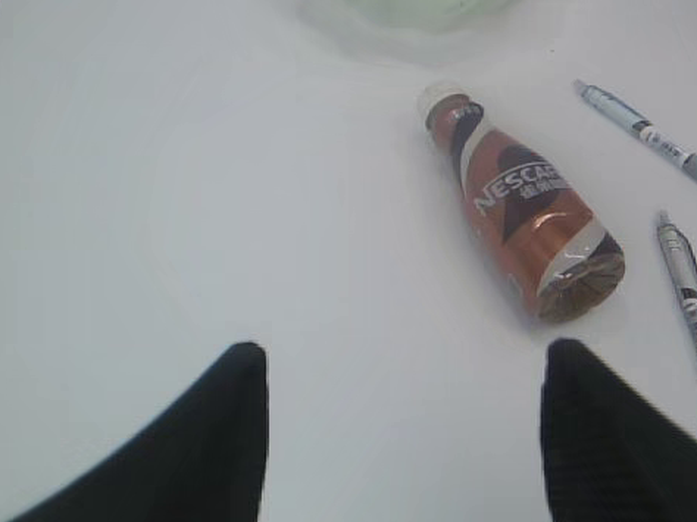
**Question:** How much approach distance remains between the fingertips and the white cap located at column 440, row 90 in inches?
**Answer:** 13.6 inches

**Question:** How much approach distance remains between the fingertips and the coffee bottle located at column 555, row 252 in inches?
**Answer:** 8.8 inches

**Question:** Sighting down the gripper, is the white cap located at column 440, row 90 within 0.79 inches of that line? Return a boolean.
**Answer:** false

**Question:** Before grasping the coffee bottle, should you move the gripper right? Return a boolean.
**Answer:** true

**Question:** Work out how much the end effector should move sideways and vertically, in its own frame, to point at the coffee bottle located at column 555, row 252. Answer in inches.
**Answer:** right 3.0 inches / down 3.1 inches

